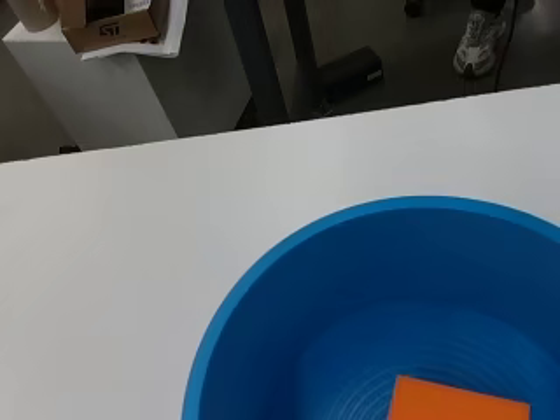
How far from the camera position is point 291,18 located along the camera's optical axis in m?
1.471

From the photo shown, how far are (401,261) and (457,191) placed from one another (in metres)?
0.111

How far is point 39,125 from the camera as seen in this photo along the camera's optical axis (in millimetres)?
2034

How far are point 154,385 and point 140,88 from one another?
3.589ft

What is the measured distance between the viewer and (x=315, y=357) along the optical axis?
11.29 inches

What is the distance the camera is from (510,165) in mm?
351

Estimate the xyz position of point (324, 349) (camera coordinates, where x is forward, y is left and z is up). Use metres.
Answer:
(0.289, -0.023, -0.076)

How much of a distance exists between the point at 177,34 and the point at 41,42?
345 mm

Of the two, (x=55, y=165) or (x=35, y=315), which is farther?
(x=55, y=165)

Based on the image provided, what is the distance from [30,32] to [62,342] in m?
1.171

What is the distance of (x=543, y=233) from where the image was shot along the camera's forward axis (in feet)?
0.669

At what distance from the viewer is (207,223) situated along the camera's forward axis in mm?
377

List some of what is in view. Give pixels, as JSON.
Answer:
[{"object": "orange block", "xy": [457, 412]}]

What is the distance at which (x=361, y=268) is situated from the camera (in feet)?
0.854

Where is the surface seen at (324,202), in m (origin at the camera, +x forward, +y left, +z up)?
(0.366, -0.029, 0.005)

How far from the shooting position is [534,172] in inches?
13.51

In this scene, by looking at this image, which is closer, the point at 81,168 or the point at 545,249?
the point at 545,249

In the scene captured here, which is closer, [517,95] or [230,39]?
[517,95]
